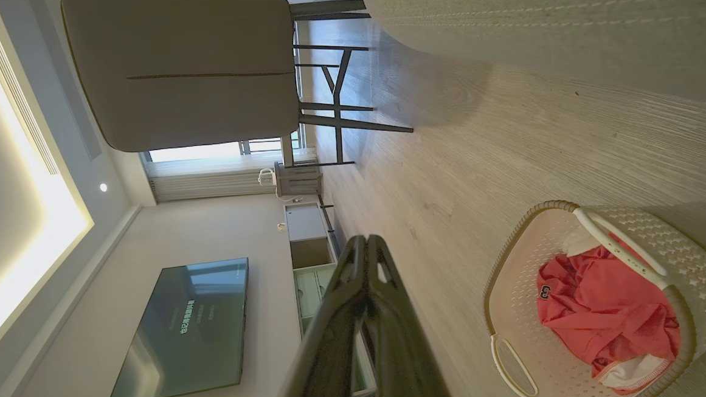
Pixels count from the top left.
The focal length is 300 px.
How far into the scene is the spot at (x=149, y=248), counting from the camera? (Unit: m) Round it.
2.8 metres.

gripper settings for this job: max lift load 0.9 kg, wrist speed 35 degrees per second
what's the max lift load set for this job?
the max lift load is set to 0.9 kg.

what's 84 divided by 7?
it's 12

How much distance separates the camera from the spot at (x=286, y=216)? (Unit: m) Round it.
2.7 metres.

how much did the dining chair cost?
i can't tell the price of the chair from a photo.

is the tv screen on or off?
it looks like it's on, since there's some text showing on the screen.

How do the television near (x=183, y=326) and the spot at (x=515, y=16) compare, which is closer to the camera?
The spot at (x=515, y=16).

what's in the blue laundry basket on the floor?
the basket is actually cream or off-white, not blue, and it has some clothes in it.

